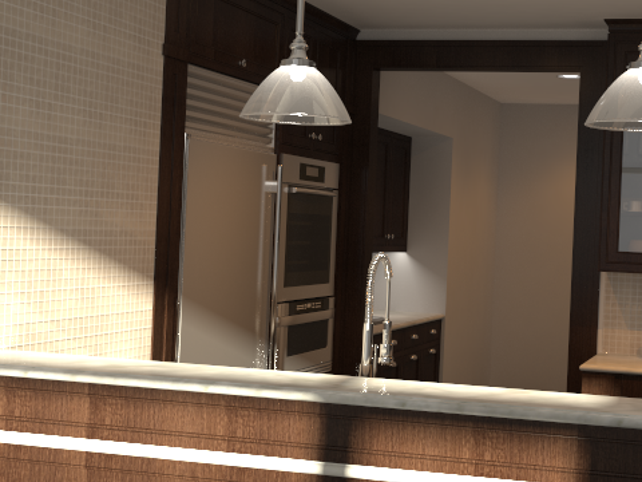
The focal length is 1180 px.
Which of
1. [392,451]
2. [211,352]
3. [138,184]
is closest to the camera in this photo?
[392,451]

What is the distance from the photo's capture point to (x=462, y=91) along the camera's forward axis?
8.55 metres

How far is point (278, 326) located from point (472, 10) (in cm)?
179

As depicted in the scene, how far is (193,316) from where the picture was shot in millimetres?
4859

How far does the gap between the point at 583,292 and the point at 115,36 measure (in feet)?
9.69

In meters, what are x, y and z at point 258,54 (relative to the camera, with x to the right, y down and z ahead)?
(-0.28, -0.84, 5.36)

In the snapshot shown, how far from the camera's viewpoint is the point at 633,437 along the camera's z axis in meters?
2.77

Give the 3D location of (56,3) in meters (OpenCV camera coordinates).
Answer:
(-0.84, -0.76, 3.88)

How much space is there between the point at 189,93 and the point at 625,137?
7.29 ft

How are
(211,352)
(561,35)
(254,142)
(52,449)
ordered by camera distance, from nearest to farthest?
(52,449) → (211,352) → (254,142) → (561,35)

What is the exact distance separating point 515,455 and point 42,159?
184 cm

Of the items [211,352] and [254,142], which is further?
[254,142]

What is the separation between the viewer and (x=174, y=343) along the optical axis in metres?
4.73

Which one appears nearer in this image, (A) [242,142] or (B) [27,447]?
(B) [27,447]

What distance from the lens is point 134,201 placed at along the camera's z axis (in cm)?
439

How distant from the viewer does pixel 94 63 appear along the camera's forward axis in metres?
4.10

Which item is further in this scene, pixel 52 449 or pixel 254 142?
pixel 254 142

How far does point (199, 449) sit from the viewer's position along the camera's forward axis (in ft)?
10.4

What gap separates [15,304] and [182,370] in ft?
2.29

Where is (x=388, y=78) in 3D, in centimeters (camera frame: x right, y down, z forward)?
(40, -96, 693)

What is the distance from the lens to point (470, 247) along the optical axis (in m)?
8.99

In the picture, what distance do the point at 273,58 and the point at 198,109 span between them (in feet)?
2.46

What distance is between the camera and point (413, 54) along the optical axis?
6400 mm
